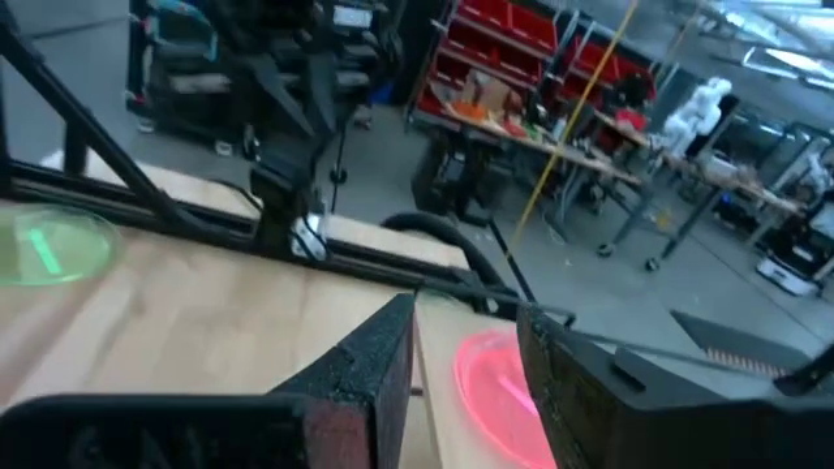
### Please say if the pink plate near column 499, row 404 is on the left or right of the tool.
right

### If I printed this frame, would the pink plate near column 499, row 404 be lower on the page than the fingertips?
yep

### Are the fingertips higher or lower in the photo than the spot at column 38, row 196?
lower

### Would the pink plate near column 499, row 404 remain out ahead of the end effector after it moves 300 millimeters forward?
nope

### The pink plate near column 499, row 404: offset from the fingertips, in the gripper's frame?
60 millimeters to the right, 212 millimeters down, 194 millimeters forward

